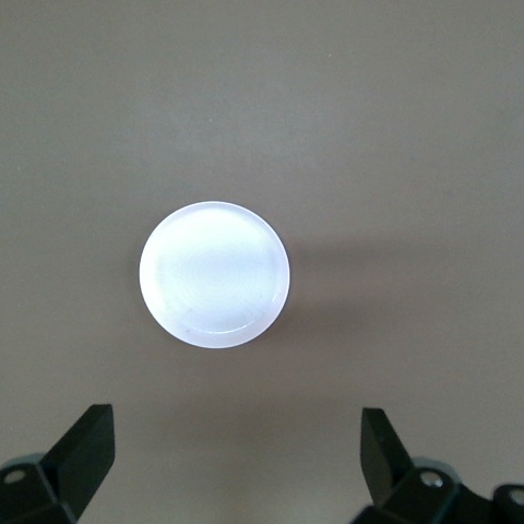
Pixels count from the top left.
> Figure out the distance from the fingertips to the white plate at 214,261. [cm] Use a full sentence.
The white plate at 214,261 is located 37.6cm from the end effector's fingertips.
